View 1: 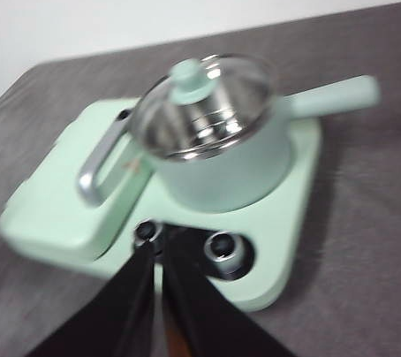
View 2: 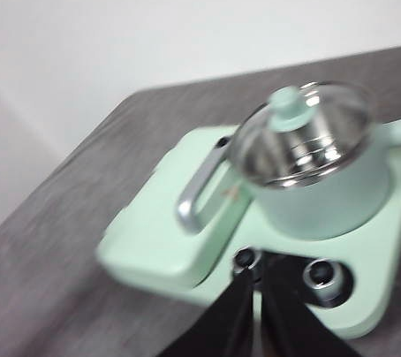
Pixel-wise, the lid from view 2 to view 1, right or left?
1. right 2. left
2
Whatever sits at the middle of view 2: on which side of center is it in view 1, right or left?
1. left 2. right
1
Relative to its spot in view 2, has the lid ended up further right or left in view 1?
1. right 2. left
2
